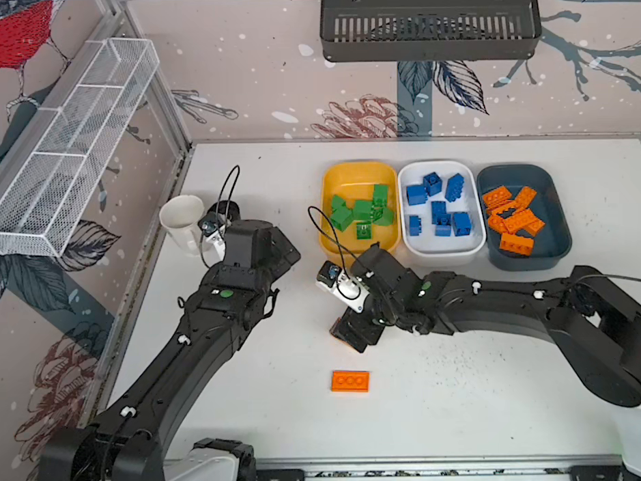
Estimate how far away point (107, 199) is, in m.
0.976
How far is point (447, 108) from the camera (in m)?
1.213
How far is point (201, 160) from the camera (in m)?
1.217
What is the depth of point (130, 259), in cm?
107.4
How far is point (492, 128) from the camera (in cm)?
125.4
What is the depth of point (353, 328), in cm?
79.2
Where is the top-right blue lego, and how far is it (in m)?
(462, 223), 1.052 m
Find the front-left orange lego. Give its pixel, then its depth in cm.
(343, 380), 85.4 cm
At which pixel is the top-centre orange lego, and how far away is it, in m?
(520, 244), 1.017 m
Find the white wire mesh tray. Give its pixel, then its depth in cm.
(109, 78), 91.5 cm
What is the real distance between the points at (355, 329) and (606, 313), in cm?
38.9
